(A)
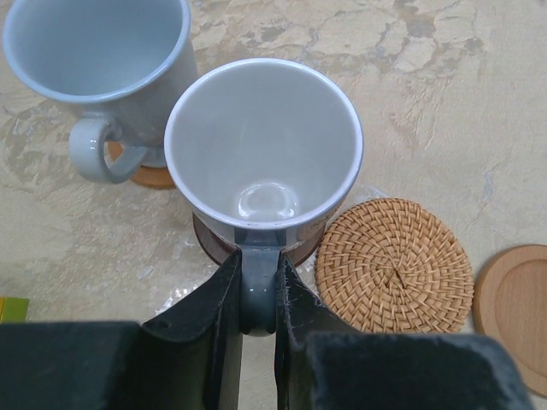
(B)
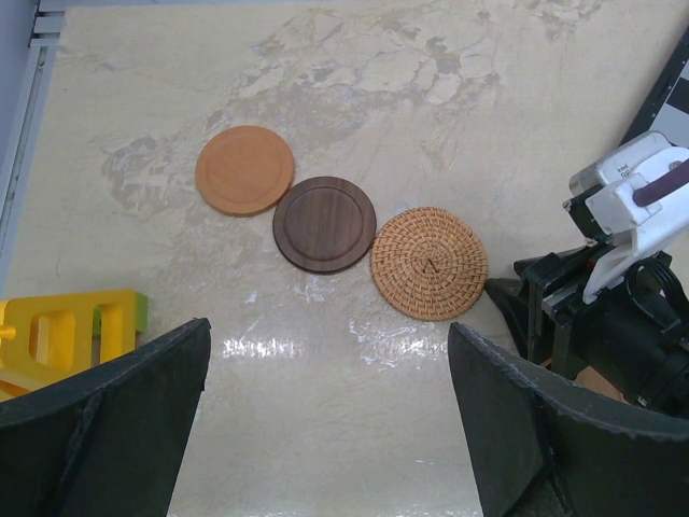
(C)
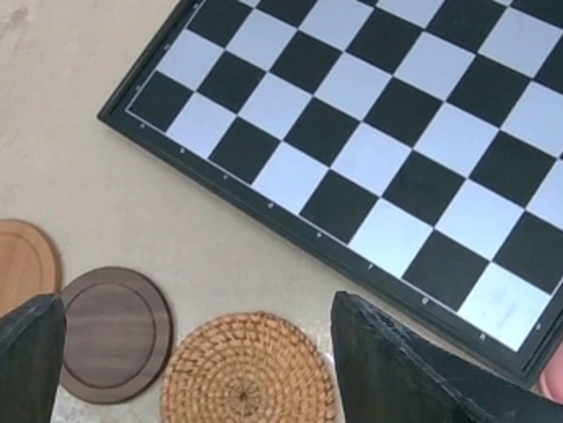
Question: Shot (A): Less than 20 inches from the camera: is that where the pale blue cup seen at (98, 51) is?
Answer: yes

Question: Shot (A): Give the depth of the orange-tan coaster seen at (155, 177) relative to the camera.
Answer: around 9.1 inches

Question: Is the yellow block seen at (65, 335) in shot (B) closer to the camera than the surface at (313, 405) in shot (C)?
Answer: yes

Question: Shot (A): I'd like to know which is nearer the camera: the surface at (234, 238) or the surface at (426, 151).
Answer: the surface at (234, 238)

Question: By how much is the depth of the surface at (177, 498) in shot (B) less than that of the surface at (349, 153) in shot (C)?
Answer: 3.7 inches

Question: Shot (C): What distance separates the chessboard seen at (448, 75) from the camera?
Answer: around 16.0 inches

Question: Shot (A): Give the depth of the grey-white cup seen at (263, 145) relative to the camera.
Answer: around 6.0 inches

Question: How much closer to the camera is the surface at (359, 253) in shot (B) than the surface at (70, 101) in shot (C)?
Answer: 4.4 inches

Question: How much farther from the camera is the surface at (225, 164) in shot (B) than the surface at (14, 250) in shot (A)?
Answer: 6.2 inches

